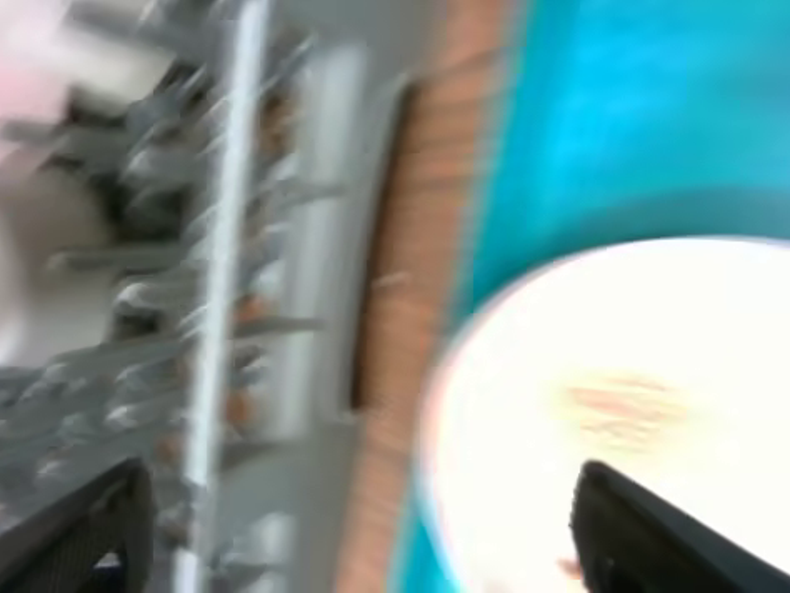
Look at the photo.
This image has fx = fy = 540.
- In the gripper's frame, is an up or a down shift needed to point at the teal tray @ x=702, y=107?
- Up
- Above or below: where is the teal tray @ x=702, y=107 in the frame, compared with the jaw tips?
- Above
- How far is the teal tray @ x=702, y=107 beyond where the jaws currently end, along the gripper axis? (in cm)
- 12.5 centimeters
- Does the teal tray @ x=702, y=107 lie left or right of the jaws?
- Right
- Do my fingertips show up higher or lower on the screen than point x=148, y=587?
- Higher
